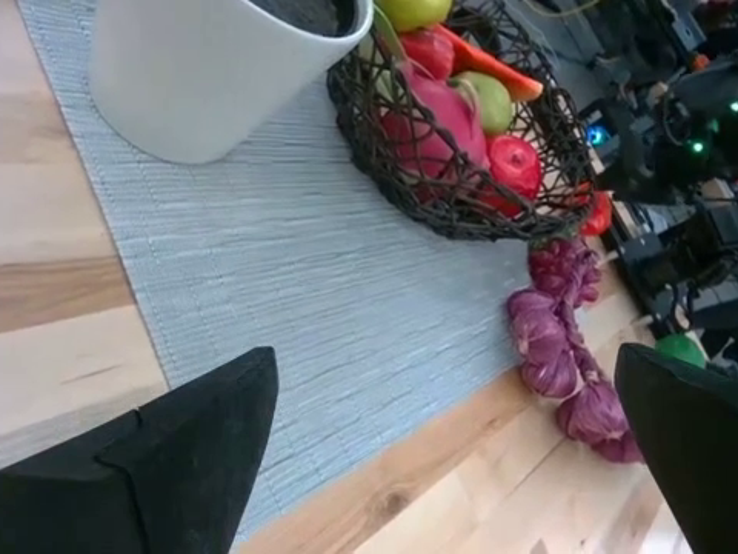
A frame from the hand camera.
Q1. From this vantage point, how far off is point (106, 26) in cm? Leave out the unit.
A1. 25.7

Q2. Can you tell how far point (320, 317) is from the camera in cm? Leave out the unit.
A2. 33.8

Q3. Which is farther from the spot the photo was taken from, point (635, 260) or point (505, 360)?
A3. point (635, 260)

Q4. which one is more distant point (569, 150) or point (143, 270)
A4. point (569, 150)

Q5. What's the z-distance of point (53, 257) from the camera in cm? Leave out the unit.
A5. 25.2

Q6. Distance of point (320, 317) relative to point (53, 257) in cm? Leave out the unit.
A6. 15.4

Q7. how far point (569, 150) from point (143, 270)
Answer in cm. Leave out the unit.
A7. 55.7

